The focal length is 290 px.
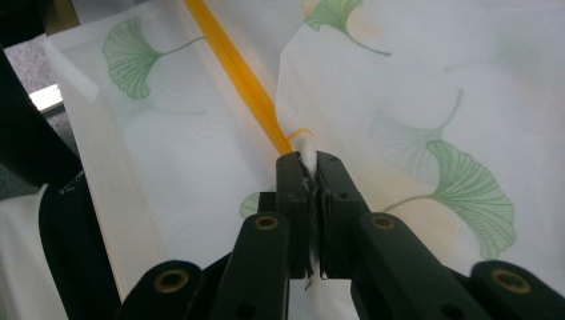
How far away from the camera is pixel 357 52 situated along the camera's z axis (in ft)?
0.559

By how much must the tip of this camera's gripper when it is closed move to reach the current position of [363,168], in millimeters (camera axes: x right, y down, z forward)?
(30, -2, 27)

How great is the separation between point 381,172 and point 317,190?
6.1 cm

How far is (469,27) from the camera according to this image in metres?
0.177

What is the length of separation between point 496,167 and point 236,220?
0.125 metres

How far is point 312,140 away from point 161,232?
7.9 cm

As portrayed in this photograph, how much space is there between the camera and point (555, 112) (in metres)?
0.149

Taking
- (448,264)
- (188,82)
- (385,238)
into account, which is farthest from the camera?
(188,82)

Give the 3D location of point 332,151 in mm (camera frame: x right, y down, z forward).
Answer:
(25, -4, 144)

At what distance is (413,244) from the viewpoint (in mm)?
64

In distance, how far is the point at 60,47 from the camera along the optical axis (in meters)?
0.177

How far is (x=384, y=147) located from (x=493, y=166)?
52 millimetres

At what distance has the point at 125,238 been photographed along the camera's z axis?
0.426 ft

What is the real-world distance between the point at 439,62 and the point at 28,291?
305 millimetres

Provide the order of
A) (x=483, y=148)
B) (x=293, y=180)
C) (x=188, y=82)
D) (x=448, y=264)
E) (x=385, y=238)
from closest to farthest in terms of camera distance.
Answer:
(x=385, y=238) → (x=293, y=180) → (x=448, y=264) → (x=483, y=148) → (x=188, y=82)

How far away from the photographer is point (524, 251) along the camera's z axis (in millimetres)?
120

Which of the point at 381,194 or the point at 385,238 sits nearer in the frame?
the point at 385,238

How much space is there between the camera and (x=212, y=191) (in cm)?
13.7

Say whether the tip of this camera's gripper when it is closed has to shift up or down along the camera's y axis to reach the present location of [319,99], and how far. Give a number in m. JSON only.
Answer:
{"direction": "up", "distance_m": 0.039}

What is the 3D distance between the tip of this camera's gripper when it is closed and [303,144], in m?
0.015

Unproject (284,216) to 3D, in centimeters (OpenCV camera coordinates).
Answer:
(0.1, 1.5, 7.5)

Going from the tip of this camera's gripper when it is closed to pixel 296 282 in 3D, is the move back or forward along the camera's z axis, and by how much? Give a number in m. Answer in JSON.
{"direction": "back", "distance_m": 0.018}

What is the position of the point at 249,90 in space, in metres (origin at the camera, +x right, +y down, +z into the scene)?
(-0.018, -0.038, 0.160)

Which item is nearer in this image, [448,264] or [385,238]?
[385,238]

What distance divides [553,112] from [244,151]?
161 mm

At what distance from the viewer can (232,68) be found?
0.544ft
